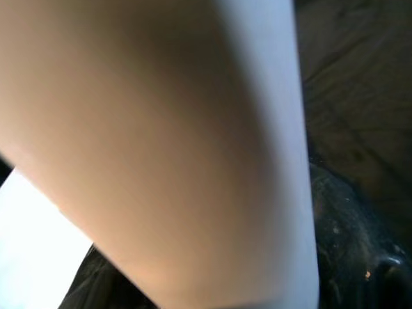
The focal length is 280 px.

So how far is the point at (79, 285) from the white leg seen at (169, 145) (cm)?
4.2cm
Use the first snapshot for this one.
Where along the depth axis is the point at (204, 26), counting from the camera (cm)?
4.3cm
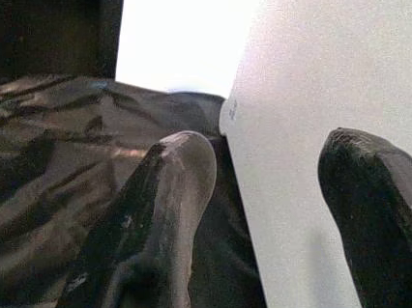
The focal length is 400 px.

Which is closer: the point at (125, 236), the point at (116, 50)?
the point at (125, 236)
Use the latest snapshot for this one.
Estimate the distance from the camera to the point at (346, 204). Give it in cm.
8.3cm
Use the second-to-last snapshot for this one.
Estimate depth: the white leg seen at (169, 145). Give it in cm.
4.8cm
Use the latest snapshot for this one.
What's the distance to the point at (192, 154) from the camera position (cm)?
8.9cm
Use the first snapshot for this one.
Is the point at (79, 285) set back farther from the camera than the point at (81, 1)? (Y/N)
Y
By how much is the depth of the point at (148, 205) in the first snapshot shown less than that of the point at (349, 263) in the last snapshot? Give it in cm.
2.8cm
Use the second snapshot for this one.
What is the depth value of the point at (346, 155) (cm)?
8.3cm
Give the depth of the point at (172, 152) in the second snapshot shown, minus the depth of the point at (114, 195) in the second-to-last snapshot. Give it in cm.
3.1cm
